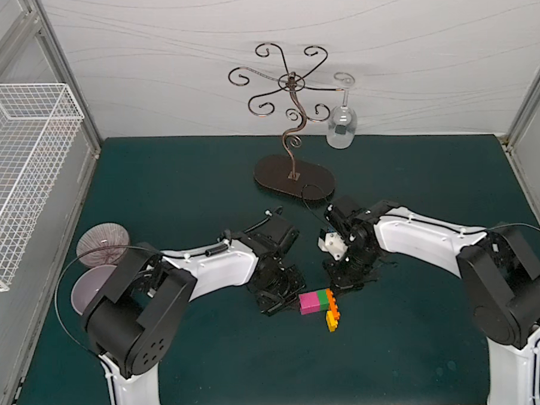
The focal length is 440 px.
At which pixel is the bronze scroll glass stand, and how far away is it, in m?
(284, 174), 1.129 m
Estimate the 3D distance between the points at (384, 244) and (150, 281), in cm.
36.3
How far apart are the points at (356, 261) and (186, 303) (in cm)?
39.3
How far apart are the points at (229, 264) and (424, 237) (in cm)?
27.9
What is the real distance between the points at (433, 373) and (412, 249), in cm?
34.7
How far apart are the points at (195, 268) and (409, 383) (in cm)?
52.6
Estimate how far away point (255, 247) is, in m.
0.700
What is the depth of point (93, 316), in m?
0.505
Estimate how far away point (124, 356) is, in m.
0.485
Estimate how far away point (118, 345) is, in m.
0.487
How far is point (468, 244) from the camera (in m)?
0.561
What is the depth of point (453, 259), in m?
0.545
